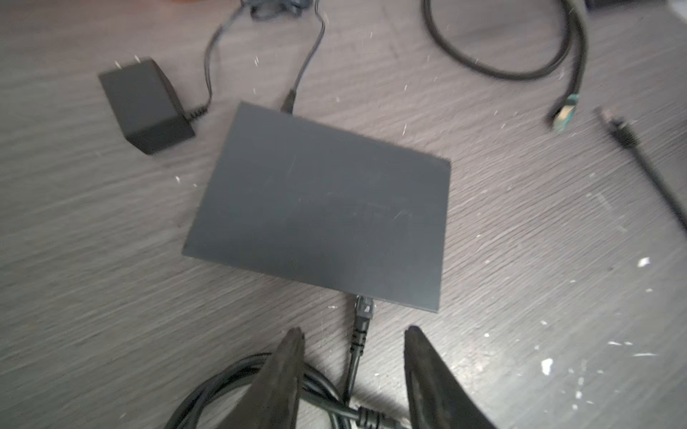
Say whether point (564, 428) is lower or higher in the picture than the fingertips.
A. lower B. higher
A.
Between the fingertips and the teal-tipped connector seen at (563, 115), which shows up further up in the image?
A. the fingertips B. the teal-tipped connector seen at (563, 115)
B.
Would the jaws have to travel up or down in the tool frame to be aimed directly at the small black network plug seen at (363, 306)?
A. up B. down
B.
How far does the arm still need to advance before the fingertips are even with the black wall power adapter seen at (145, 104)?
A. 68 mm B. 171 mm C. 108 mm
C.
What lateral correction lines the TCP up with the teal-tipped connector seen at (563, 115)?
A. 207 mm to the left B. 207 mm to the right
B.
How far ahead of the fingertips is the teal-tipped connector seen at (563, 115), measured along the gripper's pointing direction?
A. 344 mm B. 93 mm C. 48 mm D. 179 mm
D.
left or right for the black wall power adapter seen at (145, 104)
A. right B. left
B.
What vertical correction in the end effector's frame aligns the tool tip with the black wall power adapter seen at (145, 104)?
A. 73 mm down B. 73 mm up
B.
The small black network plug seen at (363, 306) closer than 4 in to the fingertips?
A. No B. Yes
B.
